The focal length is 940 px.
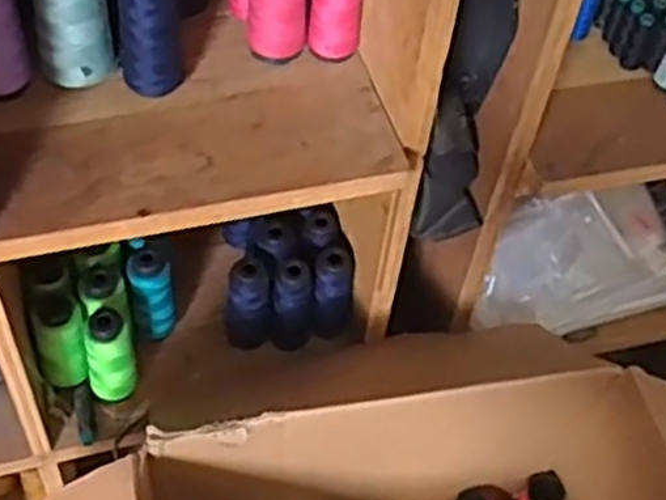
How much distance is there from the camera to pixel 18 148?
2.307 ft

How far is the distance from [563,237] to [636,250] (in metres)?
0.081

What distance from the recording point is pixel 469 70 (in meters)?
0.764

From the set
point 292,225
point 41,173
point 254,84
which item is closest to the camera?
point 41,173

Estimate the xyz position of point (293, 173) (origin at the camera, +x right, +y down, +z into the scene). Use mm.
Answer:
(-30, -58, 711)

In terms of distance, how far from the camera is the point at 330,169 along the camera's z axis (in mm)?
714

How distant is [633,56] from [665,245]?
0.825ft

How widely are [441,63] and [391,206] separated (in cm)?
16.2

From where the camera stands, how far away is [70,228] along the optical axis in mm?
664

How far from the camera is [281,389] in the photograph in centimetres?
95.4

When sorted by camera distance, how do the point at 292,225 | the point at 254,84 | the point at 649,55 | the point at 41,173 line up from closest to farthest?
the point at 41,173 < the point at 254,84 < the point at 649,55 < the point at 292,225

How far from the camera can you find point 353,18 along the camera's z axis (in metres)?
0.754

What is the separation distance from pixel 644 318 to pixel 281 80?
20.86 inches

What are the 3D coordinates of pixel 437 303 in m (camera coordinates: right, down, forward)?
(0.109, 0.055, 0.985)

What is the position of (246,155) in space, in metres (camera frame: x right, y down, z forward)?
(-0.066, -0.073, 0.717)

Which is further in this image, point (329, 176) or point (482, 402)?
point (482, 402)

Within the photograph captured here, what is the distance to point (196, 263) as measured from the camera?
3.369ft

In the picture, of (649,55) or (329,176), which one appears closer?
(329,176)

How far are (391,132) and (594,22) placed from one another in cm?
27.8

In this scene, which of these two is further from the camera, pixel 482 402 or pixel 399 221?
pixel 482 402

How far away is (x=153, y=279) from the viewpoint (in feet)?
2.955

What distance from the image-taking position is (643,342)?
1.065 m

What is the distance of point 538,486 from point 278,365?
0.307 metres
